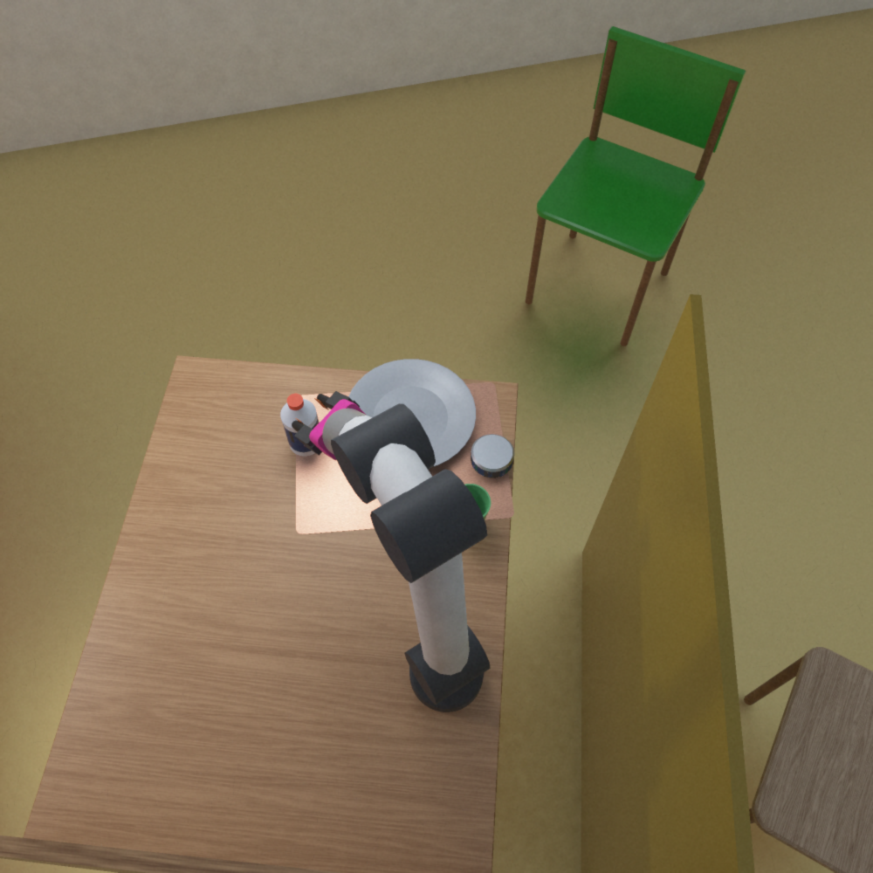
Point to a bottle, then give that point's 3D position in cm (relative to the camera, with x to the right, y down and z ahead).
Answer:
(304, 415), at (-24.8, -4.0, 151.3)

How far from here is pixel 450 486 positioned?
936 millimetres

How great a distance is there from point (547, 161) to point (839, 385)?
4.784 ft

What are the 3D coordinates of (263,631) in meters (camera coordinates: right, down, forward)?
(-0.308, 0.346, 1.431)

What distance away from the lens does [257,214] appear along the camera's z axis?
319.0cm

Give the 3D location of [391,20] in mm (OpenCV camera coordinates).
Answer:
(-185, -1714, 3320)

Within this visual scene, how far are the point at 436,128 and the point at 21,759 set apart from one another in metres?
2.773

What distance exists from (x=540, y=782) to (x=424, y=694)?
38.48 inches

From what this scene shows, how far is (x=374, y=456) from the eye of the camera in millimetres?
1022

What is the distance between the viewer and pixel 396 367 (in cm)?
169.9

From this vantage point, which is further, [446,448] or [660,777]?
[446,448]

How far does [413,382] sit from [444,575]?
0.756 metres

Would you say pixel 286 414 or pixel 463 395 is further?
pixel 463 395

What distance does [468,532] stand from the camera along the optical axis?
36.70 inches

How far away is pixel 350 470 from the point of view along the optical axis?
1.042m

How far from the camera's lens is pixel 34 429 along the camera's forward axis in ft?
8.797

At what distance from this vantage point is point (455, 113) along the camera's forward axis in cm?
350.5

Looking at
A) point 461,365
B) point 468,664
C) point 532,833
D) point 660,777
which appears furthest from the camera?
point 461,365
